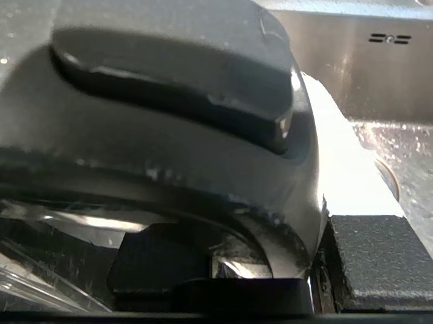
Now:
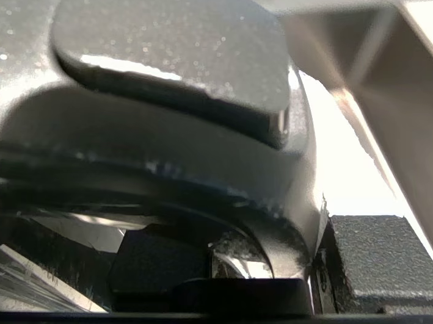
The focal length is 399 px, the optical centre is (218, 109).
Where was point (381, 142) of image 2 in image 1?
out of view
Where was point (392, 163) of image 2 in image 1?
out of view
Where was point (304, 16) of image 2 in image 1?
out of view
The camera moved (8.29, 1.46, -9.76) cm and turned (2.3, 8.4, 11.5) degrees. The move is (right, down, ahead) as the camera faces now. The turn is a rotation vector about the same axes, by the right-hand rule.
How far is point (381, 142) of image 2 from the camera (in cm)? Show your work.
In image 1: out of view, so can't triangulate
Depth: about 69.0 cm
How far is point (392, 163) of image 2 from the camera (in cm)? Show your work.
In image 1: out of view, so can't triangulate
Depth: about 66.8 cm
